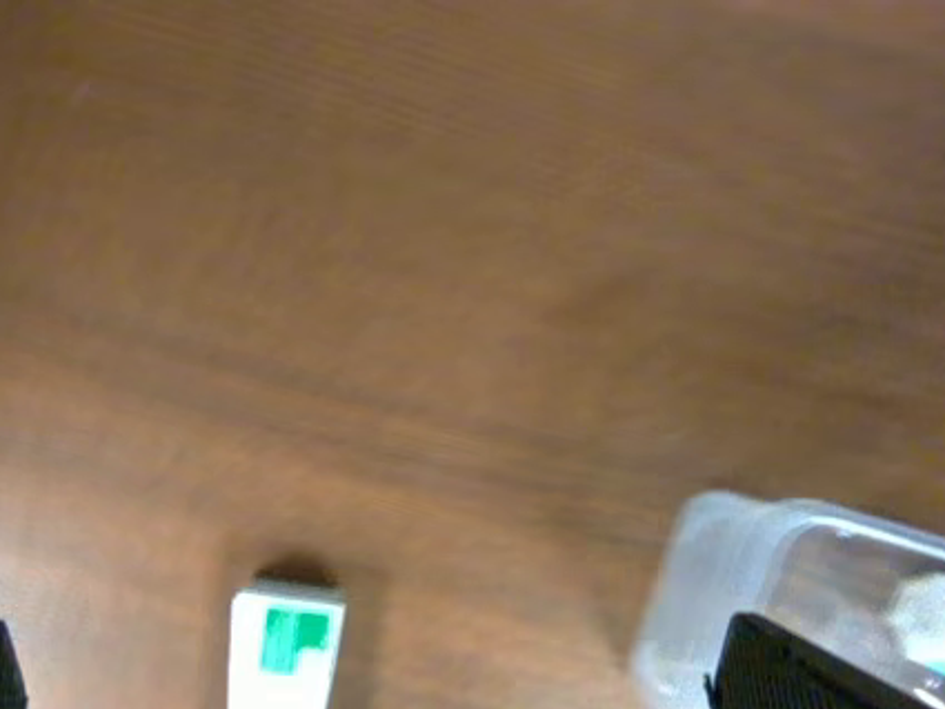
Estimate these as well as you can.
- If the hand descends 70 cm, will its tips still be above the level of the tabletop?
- Nope.
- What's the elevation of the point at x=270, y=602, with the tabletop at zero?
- It's 2.8 cm up.
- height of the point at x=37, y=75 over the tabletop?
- Its height is 0.0 cm.
